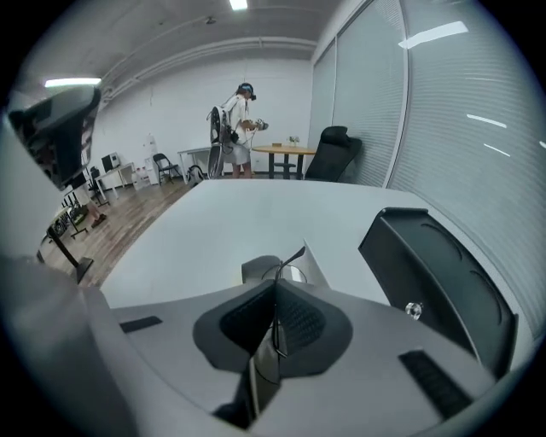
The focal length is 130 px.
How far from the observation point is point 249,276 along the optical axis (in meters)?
0.14

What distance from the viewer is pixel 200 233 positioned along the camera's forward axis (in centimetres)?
21.7

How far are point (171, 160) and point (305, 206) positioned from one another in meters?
3.99

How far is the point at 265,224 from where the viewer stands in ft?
0.81

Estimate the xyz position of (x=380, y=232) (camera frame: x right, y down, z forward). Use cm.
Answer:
(14.1, 2.1, 14.7)

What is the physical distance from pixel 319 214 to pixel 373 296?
191mm

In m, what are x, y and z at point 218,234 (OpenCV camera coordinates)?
(-0.102, 0.031, 0.217)

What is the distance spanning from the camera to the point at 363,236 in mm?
218

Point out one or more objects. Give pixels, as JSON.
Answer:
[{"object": "case", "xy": [435, 273]}]

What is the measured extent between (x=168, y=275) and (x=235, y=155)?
162.9 cm

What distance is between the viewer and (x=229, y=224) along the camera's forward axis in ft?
0.79

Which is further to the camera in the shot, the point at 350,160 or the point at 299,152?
the point at 299,152

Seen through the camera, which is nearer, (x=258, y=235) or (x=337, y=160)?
(x=258, y=235)

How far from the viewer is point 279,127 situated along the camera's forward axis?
2390 millimetres

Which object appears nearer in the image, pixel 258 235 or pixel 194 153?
pixel 258 235

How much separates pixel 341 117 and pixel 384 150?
2.604ft

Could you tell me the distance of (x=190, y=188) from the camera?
238.9 cm

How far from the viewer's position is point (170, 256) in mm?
168
